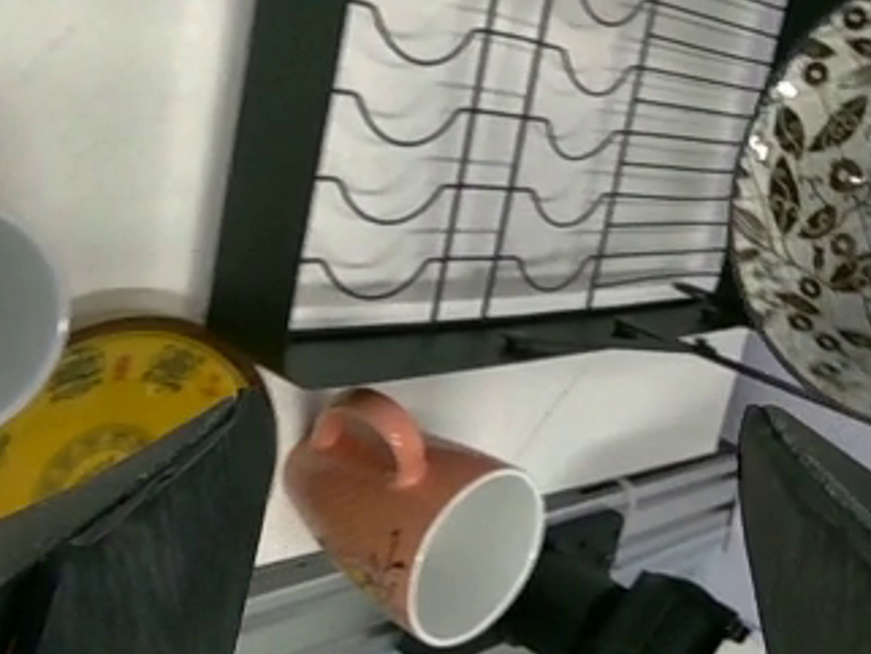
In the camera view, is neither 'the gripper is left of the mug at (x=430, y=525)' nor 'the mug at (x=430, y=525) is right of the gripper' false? no
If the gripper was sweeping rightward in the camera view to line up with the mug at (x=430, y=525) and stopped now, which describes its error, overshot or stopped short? overshot
